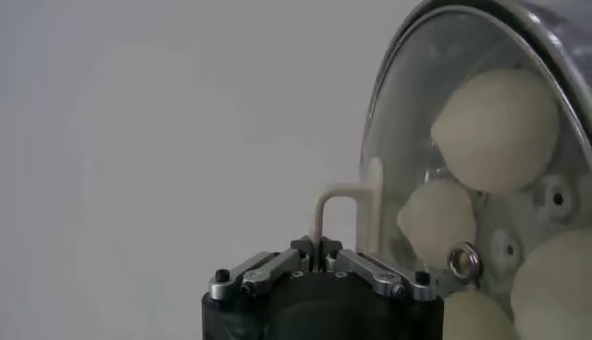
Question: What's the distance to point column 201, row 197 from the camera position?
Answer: About 492 mm.

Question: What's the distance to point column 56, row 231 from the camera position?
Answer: About 500 mm.

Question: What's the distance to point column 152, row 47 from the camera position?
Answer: About 468 mm.

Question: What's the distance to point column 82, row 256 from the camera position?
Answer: About 505 mm.

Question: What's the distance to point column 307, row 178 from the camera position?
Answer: About 485 mm.

